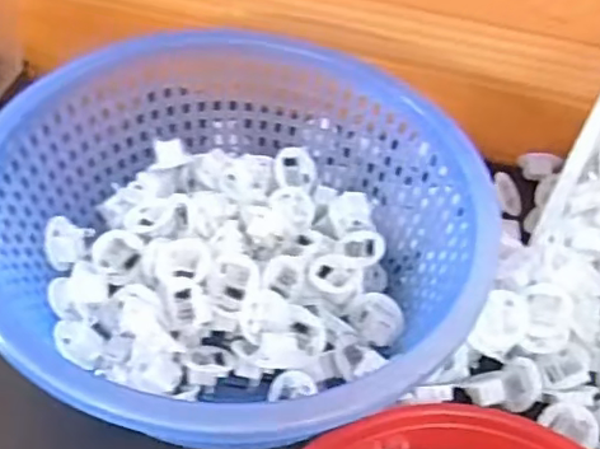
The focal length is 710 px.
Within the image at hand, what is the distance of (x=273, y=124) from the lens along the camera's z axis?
1.669ft

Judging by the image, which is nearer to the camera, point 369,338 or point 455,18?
point 369,338

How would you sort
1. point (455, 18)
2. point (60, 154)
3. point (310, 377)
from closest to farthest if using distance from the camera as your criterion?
1. point (310, 377)
2. point (60, 154)
3. point (455, 18)

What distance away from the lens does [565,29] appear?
0.51 meters

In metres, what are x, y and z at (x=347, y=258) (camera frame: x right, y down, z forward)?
(0.030, 0.022, 0.449)

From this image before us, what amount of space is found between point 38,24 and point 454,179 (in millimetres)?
348

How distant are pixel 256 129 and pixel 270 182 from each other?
4.3 cm

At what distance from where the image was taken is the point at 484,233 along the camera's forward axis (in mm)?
377

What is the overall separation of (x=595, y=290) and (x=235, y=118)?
0.26 meters

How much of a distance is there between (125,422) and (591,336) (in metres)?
0.28

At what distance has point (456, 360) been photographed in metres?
0.42

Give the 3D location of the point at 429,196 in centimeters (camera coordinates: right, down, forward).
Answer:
(8.0, -1.6, 44.6)

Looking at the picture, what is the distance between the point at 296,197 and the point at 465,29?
7.42 inches

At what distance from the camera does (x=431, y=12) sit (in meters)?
0.54

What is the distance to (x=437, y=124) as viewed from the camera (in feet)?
1.44

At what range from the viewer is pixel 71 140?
45.2 cm

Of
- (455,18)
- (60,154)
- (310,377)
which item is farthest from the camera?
(455,18)

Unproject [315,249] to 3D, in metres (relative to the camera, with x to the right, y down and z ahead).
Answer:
(0.010, 0.017, 0.449)

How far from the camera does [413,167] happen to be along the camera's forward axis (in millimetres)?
458

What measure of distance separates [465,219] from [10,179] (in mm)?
254

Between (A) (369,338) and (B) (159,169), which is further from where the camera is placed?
(B) (159,169)

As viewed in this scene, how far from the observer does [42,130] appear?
0.43m
